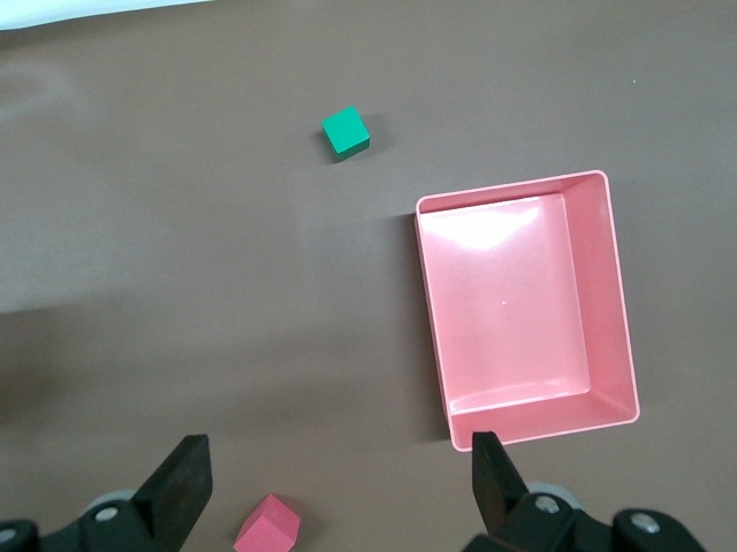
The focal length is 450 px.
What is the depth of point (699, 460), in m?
0.66
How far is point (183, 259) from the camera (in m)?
0.64
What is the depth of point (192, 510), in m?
0.14
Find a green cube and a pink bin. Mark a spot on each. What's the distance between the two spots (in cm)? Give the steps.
Green cube: pixel (347, 132), depth ~ 59.0 cm
Pink bin: pixel (521, 261), depth ~ 64.7 cm
Difference in the image plane ~ 30.1 cm
Depth difference = 64.7 - 59.0 = 5.7 cm
Distance = sqrt(difference in the image plane**2 + depth difference**2) = sqrt(30.1**2 + 5.7**2) = 30.6 cm
